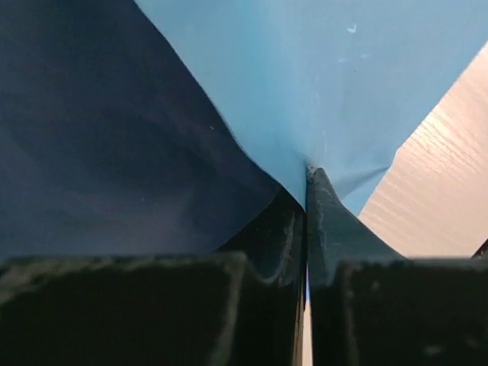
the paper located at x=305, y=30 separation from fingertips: 1.9 in.
